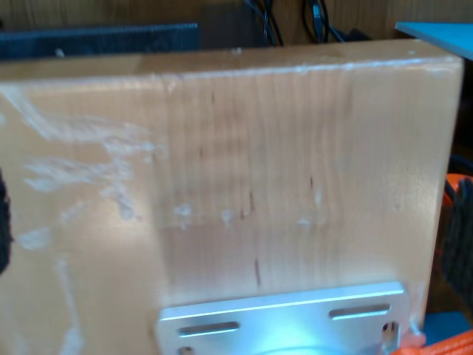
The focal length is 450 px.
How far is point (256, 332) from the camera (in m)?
0.23
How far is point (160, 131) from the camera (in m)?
0.18
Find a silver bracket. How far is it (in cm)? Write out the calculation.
Location: (281, 322)
Edges: (158, 343), (406, 315)
Apparent span = sqrt((406 - 158)^2 + (343 - 315)^2) = 250 px
True span ≈ 12.6 cm
Distance from the camera = focal length * true span / apparent span = 450 * 12.6 / 250 = 22.7 cm
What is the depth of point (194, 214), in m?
0.20
